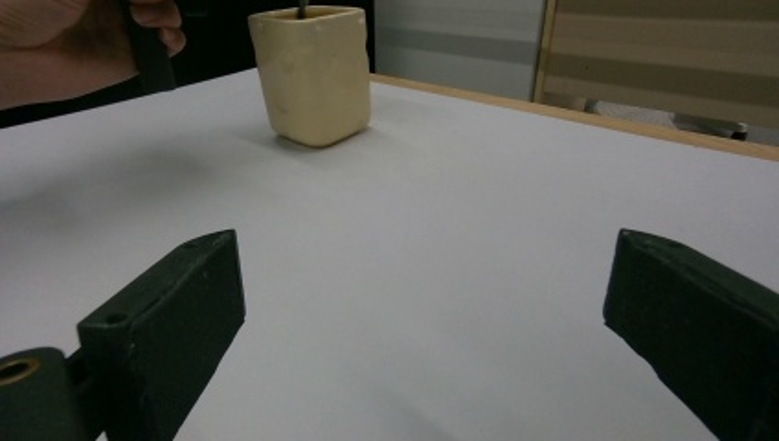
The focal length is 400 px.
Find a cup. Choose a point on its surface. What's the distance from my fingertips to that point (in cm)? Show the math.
Where the fingertips would meet: at (420, 243), depth ≈ 11.2 cm
Cup: at (309, 50), depth ≈ 31.6 cm
Ahead = object depth - fingertip depth = 31.6 - 11.2 = 20.4 cm
Right of the fingertips ≈ -7.2 cm
Down from the fingertips ≈ -14.1 cm
Distance = √(ahead² + right² + down²) = √(20.4² + (-7.2)² + (-14.1)²) = 25.8 cm
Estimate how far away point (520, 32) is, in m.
1.39
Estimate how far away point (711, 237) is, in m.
0.23
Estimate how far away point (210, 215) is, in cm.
28.0
